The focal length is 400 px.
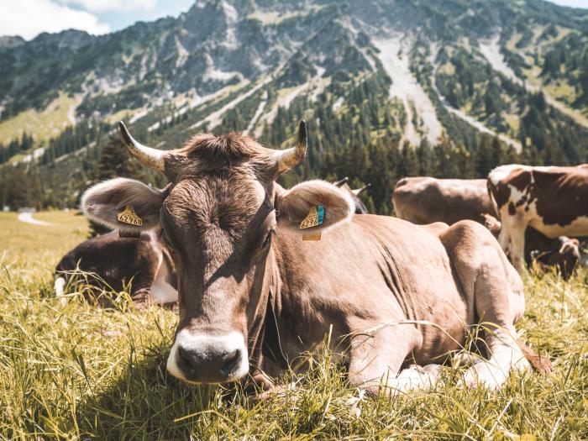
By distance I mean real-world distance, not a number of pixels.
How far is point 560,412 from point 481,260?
224 cm

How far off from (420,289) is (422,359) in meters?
0.74

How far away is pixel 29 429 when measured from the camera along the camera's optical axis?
241 cm

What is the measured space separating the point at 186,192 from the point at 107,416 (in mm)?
1566

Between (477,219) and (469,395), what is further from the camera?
(477,219)

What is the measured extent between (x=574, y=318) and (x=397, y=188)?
13216mm

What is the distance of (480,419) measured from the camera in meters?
2.42

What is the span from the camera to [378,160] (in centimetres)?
6875

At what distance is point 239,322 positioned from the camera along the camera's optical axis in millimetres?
2572

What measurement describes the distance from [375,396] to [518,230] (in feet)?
33.7

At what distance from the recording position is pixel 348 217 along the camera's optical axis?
11.0ft

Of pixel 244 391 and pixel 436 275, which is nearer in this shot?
pixel 244 391

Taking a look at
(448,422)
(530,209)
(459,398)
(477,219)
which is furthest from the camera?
(477,219)

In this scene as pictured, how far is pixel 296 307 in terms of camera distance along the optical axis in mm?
3451

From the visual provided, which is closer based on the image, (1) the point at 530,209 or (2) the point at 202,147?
(2) the point at 202,147

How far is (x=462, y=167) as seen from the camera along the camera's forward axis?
75312mm

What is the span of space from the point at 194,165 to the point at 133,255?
4.33 m

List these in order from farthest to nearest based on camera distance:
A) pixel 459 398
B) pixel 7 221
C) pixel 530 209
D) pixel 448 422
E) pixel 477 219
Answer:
pixel 7 221, pixel 477 219, pixel 530 209, pixel 459 398, pixel 448 422

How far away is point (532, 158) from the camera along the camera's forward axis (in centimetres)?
6850

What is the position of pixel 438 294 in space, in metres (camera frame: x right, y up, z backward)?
(1.56, -0.80, -4.30)

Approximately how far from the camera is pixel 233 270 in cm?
261

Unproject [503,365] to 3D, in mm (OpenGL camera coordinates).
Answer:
(1868, -1295, -3545)

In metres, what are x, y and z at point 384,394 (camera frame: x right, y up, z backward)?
(0.58, -1.12, -2.57)
